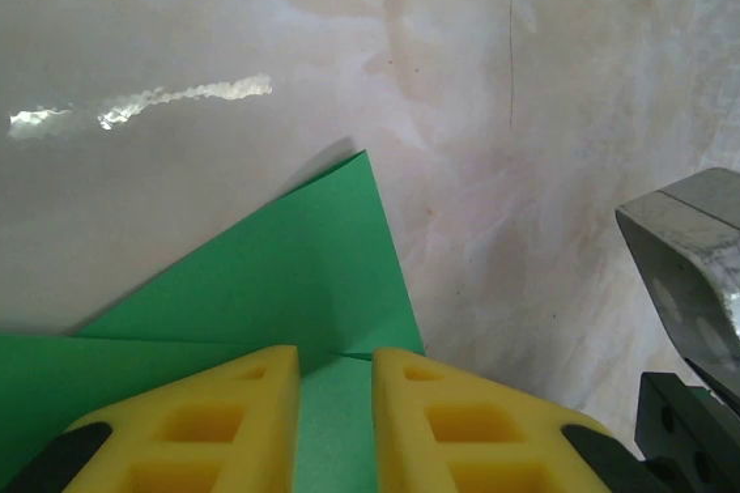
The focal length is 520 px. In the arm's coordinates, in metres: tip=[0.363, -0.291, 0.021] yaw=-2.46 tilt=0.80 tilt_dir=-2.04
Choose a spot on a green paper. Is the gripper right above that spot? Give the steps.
Green paper: pixel (306, 273)
Where the gripper would land: (317, 361)
Offset right in the picture: about -0.003 m
Offset up in the picture: about 0.019 m
Picture right, in the arm's axes = (cos(yaw), sin(yaw)) = (cos(-2.46), sin(-2.46)) = (-0.777, -0.630)
Picture up, in the arm's axes = (-sin(yaw), cos(yaw)) = (0.630, -0.777)
Move = offset right * picture right + offset up * picture up = -0.003 * (-0.777, -0.630) + 0.019 * (0.630, -0.777) = (0.014, -0.013) m
New position = tip + move = (0.363, -0.291) + (0.014, -0.013) = (0.377, -0.304) m
Distance to move = sqrt(0.014^2 + (-0.013)^2) = 0.019 m
Lined up (within 0.02 m)? 0.019 < 0.02, so yes
